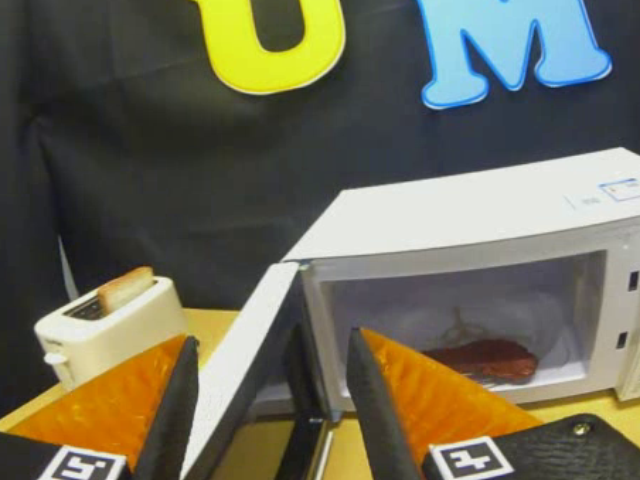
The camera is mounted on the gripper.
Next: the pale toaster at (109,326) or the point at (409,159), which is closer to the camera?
pale toaster at (109,326)
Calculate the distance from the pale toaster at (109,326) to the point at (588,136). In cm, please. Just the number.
77.1
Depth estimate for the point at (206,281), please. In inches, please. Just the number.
36.0
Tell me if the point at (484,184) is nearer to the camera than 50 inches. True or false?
true
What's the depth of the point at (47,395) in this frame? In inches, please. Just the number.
23.1
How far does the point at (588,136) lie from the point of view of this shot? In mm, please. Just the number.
661
